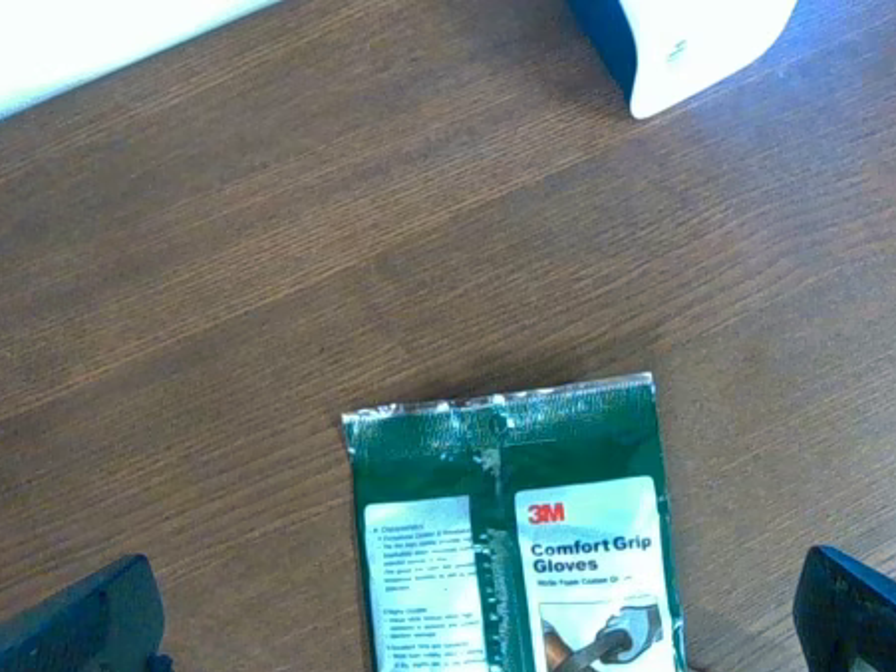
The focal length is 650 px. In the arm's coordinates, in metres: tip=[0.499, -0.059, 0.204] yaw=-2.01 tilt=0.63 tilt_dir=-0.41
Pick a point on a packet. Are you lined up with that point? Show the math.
Packet: pixel (509, 484)
Where the gripper would land if lowered straight down: (488, 511)
Offset right in the picture ≈ 0.009 m
Offset up in the picture ≈ 0.012 m
Picture right, in the arm's axes = (cos(yaw), sin(yaw)) = (cos(-2.01), sin(-2.01)) = (-0.425, -0.905)
Picture up, in the arm's axes = (-sin(yaw), cos(yaw)) = (0.905, -0.425)
Move = offset right × picture right + offset up × picture up = 0.009 × (-0.425, -0.905) + 0.012 × (0.905, -0.425) = (0.007, -0.013) m
Goal = tip + move = (0.499, -0.059) + (0.007, -0.013) = (0.506, -0.072) m
Distance to move = √(0.007² + (-0.013)²) = 0.015 m
Lined up (within 0.02 m)? 0.015 < 0.02, so yes
